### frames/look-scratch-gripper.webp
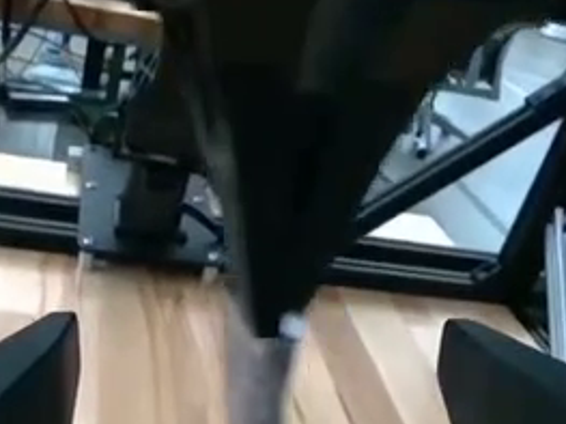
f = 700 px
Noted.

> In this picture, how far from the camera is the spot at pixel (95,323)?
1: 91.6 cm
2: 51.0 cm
2
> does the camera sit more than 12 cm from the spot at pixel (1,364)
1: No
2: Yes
1
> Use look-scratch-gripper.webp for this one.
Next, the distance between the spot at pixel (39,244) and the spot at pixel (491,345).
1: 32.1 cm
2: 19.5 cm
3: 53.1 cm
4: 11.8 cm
3
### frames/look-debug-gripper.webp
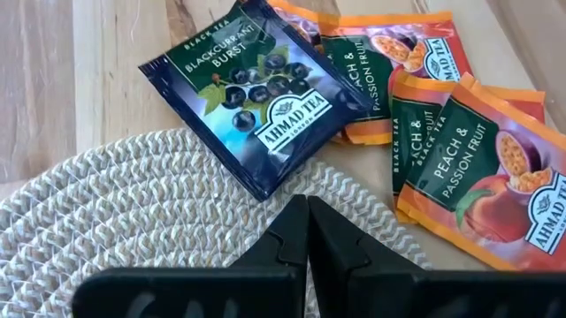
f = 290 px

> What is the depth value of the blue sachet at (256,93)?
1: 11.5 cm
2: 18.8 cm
1
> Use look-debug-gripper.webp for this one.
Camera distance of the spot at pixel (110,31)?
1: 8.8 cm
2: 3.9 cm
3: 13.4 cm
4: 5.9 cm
3
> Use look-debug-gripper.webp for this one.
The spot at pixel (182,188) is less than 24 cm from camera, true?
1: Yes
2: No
1
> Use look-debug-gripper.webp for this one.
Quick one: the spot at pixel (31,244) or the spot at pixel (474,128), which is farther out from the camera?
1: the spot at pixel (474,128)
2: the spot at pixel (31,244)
1
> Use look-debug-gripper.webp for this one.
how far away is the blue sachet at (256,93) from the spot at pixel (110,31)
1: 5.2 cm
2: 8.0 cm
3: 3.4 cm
2
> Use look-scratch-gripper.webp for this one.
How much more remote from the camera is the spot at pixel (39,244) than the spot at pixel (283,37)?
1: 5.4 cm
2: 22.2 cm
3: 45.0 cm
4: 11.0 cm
3
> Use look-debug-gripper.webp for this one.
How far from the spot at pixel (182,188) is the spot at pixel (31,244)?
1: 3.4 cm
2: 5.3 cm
2
